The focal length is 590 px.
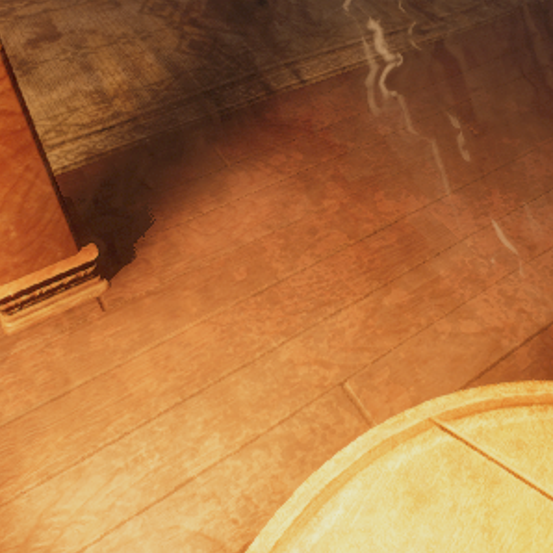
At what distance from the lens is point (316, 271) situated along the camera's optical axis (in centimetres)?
244

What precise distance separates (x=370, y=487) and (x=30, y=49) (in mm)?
3345

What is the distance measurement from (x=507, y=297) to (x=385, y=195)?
0.72 metres

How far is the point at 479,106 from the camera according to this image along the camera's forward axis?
10.1 ft

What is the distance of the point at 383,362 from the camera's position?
7.13 feet

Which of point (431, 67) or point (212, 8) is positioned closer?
point (431, 67)

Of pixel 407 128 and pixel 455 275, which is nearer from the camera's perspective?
pixel 455 275

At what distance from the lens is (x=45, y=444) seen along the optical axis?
2084 mm

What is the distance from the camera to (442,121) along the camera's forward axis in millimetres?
3001

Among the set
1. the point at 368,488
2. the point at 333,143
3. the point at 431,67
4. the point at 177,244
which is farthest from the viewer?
the point at 431,67

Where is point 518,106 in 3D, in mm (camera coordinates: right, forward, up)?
(1349, 3058, 943)

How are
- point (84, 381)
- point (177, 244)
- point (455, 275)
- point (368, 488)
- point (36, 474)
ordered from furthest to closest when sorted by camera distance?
point (177, 244) > point (455, 275) > point (84, 381) > point (36, 474) > point (368, 488)

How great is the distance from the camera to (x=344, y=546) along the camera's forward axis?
42.1 inches

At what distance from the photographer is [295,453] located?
2005 mm

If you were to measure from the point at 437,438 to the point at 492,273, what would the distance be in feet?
4.54

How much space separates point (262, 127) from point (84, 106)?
94cm

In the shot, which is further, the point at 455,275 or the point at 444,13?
the point at 444,13

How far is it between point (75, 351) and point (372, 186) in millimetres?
1400

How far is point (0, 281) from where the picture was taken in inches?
86.2

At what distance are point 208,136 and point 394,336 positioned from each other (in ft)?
4.71

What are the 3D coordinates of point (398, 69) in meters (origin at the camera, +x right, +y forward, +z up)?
(0.73, 3.32, 1.24)

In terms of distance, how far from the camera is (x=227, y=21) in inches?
143

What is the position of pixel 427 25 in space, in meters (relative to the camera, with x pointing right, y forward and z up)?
(0.99, 3.57, 1.64)
